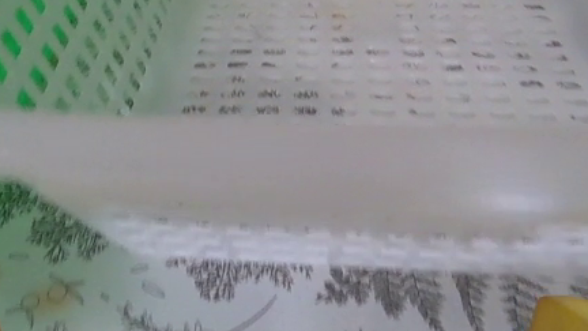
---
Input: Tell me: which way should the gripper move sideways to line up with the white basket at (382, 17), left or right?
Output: right
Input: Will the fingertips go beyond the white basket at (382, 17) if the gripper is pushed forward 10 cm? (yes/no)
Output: No.
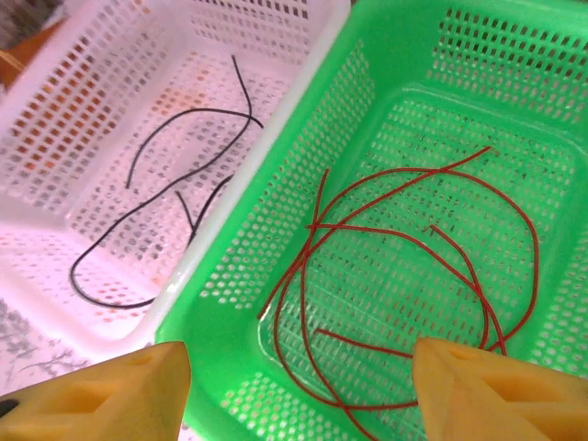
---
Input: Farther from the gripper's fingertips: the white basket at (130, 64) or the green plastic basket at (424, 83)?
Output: white basket
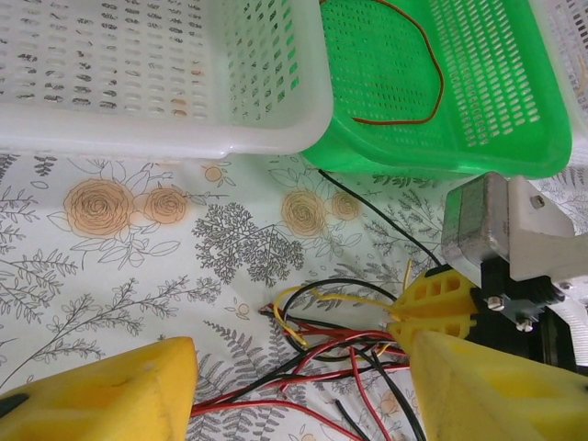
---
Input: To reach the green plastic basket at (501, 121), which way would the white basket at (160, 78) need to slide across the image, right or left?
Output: right
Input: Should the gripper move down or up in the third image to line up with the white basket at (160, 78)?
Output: up
